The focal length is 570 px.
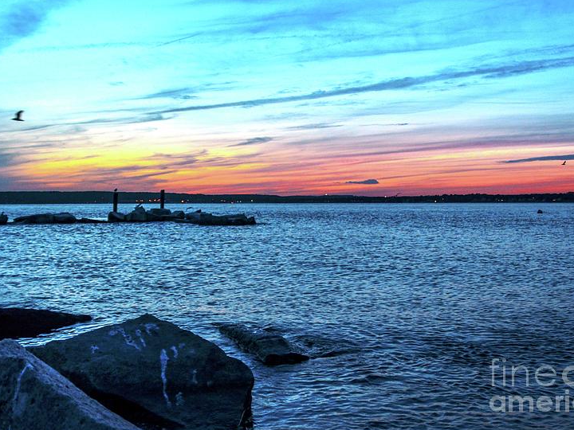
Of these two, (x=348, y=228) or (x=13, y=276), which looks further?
(x=348, y=228)

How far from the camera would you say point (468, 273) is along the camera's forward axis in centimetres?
2513

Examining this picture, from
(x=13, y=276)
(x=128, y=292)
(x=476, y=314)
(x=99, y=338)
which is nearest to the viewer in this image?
(x=99, y=338)

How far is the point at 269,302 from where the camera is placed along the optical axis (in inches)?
689

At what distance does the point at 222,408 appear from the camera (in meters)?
7.26

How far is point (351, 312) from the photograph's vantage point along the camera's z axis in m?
15.6

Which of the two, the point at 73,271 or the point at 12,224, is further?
the point at 12,224

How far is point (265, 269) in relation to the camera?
87.7 ft

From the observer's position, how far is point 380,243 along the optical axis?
149ft

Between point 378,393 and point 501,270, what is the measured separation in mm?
19236

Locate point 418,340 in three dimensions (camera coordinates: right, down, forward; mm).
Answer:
(2831, 2714, 12389)

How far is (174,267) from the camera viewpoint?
2742cm

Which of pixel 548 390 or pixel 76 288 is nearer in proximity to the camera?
pixel 548 390

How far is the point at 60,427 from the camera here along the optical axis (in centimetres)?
441

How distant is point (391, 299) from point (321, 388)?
30.4ft

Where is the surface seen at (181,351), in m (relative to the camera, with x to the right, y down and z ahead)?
(-1.43, 1.86, 7.74)

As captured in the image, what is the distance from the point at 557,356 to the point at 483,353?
1.37 metres

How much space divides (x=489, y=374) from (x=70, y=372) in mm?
6845

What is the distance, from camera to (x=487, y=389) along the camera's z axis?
913 centimetres

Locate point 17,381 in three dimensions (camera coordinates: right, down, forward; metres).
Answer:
(-2.17, 1.34, 4.57)

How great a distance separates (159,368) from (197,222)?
6972 centimetres

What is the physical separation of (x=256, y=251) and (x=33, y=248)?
1531 centimetres

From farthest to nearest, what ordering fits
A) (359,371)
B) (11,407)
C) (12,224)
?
(12,224) → (359,371) → (11,407)
